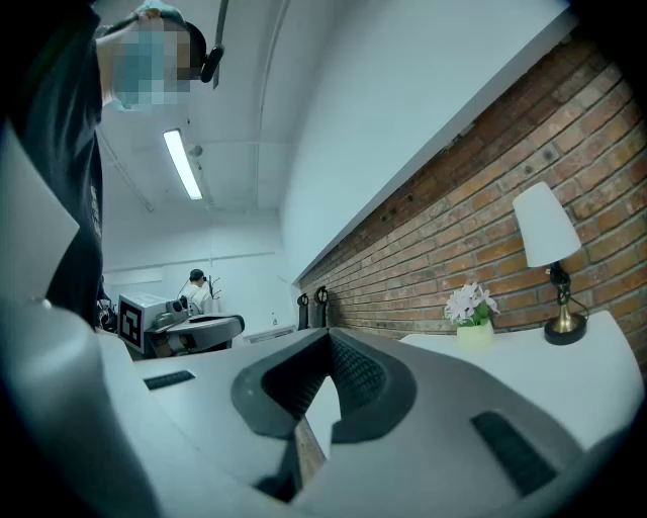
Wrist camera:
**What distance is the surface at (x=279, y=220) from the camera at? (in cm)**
327.9

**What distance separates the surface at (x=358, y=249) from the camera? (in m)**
1.076

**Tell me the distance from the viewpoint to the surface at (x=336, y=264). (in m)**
1.406

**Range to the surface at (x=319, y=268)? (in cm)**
178.9

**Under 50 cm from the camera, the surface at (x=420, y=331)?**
no

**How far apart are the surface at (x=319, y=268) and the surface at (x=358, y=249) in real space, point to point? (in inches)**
31.6

